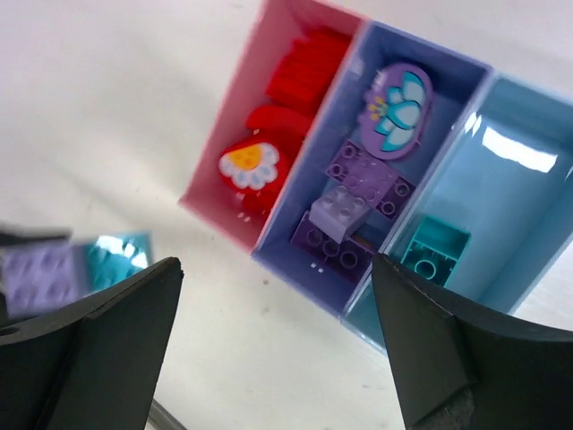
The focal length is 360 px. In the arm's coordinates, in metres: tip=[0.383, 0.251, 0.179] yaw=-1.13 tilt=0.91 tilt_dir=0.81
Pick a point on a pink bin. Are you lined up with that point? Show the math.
Pink bin: pixel (285, 20)
Spot straight below the gripper: (352, 235)
Offset right in the picture ≈ -0.043 m
Offset up in the picture ≈ 0.156 m
Picture right, in the arm's axes = (cos(yaw), sin(yaw)) = (cos(-1.13), sin(-1.13)) = (0.427, -0.904)
Picture up, in the arm's axes = (-sin(yaw), cos(yaw)) = (0.904, 0.427)
Move = offset right × picture right + offset up × picture up = -0.043 × (0.427, -0.904) + 0.156 × (0.904, 0.427) = (0.123, 0.105) m
New position = tip + move = (0.383, 0.251) + (0.123, 0.105) = (0.506, 0.356) m
Distance to move = √(0.123² + 0.105²) = 0.162 m
Lined up (within 0.02 m)? 0.162 ≥ 0.02, so no
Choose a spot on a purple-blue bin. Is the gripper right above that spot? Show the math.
Purple-blue bin: pixel (457, 76)
Spot straight below the gripper: (352, 235)
Offset right in the picture ≈ 0.069 m
Offset up in the picture ≈ 0.101 m
Picture right, in the arm's axes = (cos(yaw), sin(yaw)) = (cos(-1.13), sin(-1.13)) = (0.427, -0.904)
Picture up, in the arm's axes = (-sin(yaw), cos(yaw)) = (0.904, 0.427)
Move = offset right × picture right + offset up × picture up = 0.069 × (0.427, -0.904) + 0.101 × (0.904, 0.427) = (0.121, -0.019) m
New position = tip + move = (0.383, 0.251) + (0.121, -0.019) = (0.504, 0.232) m
Distance to move = √(0.121² + (-0.019)²) = 0.122 m
Lined up (within 0.02 m)? 0.122 ≥ 0.02, so no
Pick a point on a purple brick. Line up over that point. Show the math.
Purple brick: pixel (338, 212)
Spot straight below the gripper: (352, 235)
Offset right in the picture ≈ -0.007 m
Offset up in the picture ≈ 0.018 m
Picture right, in the arm's axes = (cos(yaw), sin(yaw)) = (cos(-1.13), sin(-1.13)) = (0.427, -0.904)
Picture up, in the arm's axes = (-sin(yaw), cos(yaw)) = (0.904, 0.427)
Move = offset right × picture right + offset up × picture up = -0.007 × (0.427, -0.904) + 0.018 × (0.904, 0.427) = (0.013, 0.014) m
New position = tip + move = (0.383, 0.251) + (0.013, 0.014) = (0.396, 0.265) m
Distance to move = √(0.013² + 0.014²) = 0.019 m
Lined up to begin with (within 0.02 m)? 0.019 < 0.02, so yes
